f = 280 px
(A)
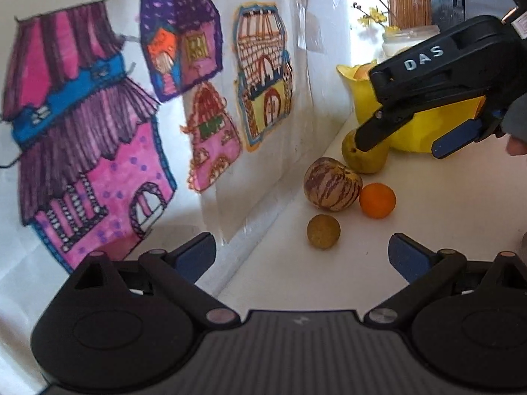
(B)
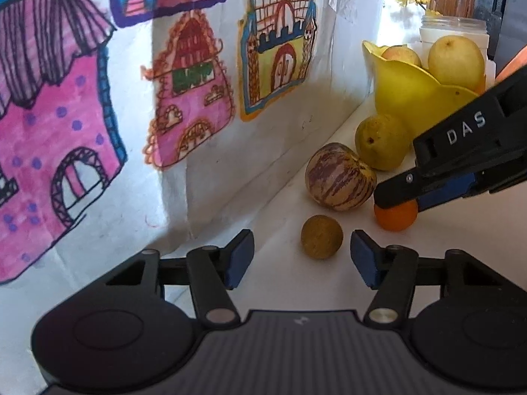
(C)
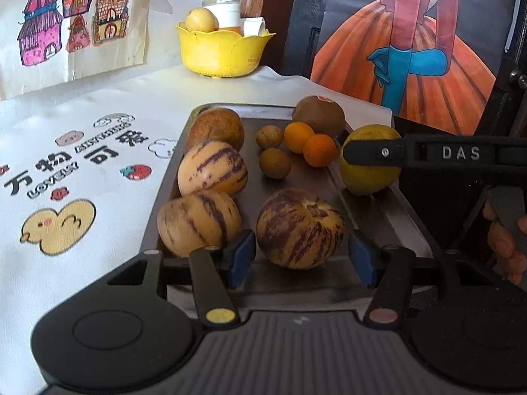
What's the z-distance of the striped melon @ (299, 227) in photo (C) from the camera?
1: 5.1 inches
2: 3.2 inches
1: 5.1 inches
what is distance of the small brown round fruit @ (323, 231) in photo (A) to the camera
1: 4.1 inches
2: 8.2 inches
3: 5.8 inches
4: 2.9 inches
2: 8.2 inches
